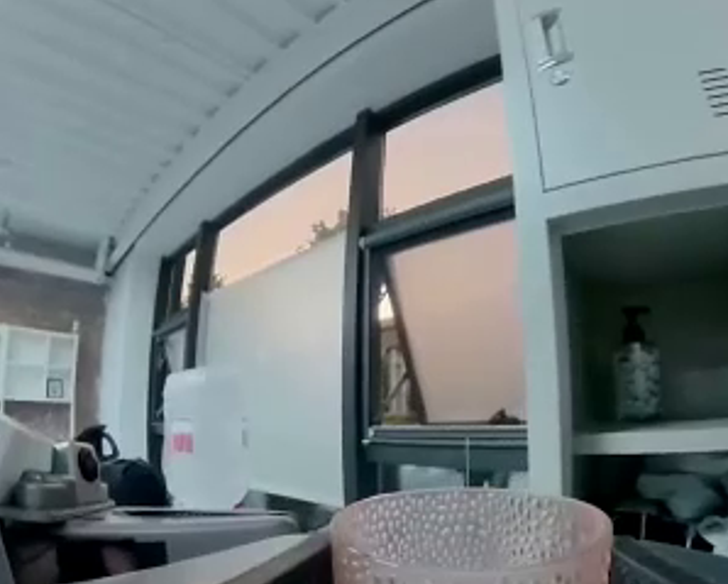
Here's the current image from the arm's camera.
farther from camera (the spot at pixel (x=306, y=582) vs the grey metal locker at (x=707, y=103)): grey metal locker at (x=707, y=103)
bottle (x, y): (x=638, y=367)
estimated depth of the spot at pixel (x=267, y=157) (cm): 220.6
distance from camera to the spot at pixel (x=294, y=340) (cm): 178.8
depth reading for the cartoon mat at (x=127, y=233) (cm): not in view
